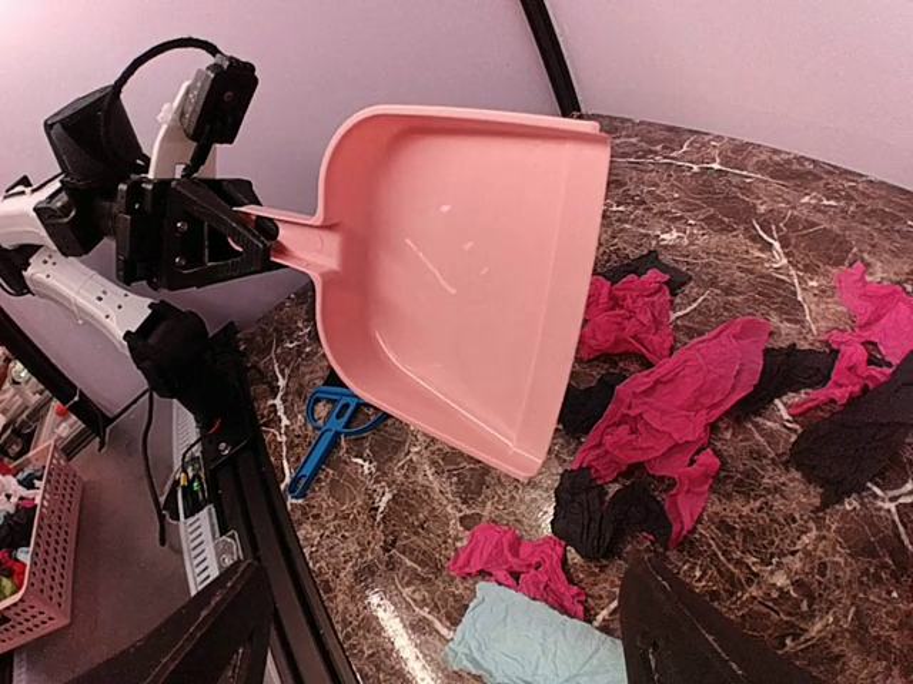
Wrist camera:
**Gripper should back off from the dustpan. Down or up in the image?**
down

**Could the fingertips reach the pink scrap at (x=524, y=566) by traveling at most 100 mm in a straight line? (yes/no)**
no

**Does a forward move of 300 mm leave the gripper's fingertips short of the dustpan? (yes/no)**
no

